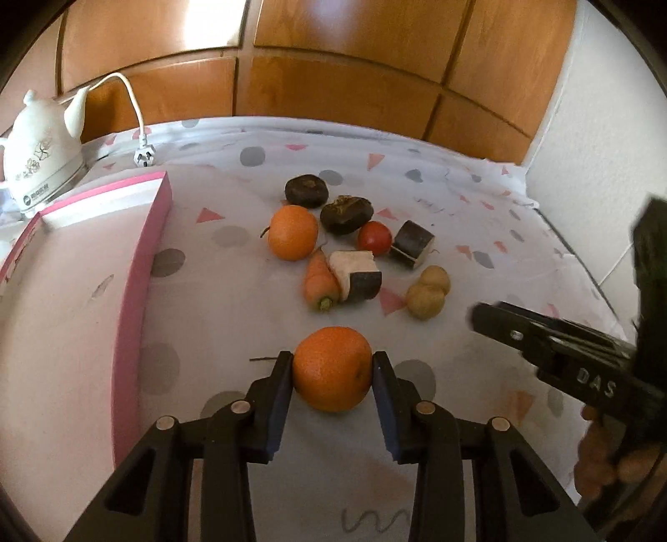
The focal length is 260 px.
If the image is covered over from the bottom upward, is the orange seen at x=332, y=365 hidden before the red fruit seen at x=374, y=238? Format: JSON
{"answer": "yes"}

If a scanner read this picture from top to bottom, which of the orange seen at x=332, y=365 or the red fruit seen at x=374, y=238 would get scanned last? Format: JSON
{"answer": "the orange"}

